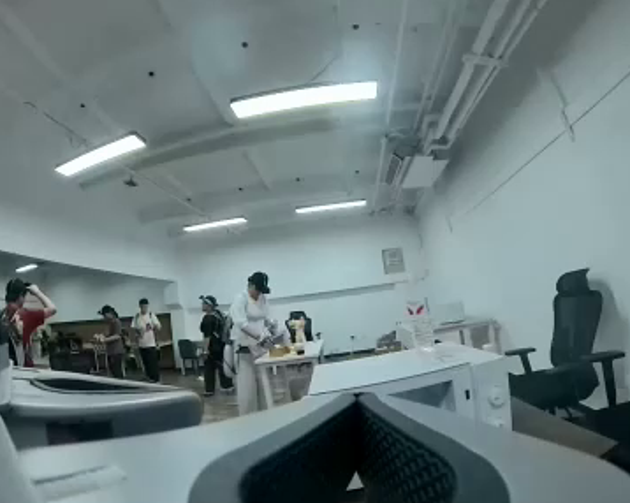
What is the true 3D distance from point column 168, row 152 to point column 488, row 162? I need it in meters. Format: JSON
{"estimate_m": 4.11}
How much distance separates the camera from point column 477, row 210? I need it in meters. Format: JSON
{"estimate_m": 2.88}
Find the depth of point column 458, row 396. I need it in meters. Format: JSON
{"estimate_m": 0.48}
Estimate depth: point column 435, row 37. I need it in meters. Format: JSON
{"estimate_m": 2.09}
